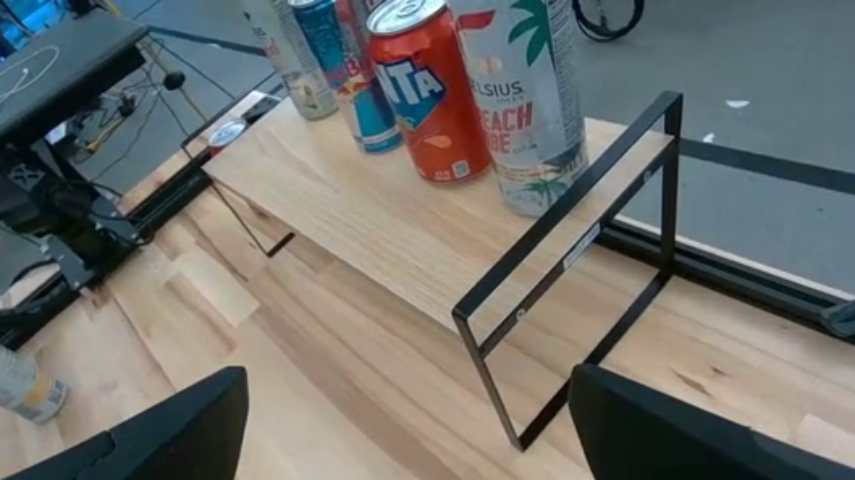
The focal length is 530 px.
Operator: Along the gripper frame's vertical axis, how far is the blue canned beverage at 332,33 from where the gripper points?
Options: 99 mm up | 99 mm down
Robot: 99 mm up
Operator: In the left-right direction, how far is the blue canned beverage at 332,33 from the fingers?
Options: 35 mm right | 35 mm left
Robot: 35 mm left
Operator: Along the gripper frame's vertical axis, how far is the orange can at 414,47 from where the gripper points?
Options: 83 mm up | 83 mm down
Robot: 83 mm up
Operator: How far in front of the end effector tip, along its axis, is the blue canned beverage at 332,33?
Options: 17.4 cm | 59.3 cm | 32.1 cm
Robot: 32.1 cm
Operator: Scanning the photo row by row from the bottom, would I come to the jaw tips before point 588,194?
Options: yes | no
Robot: yes
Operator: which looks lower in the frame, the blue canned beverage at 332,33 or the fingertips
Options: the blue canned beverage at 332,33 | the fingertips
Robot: the fingertips
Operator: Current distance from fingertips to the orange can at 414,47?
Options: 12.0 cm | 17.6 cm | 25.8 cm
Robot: 25.8 cm
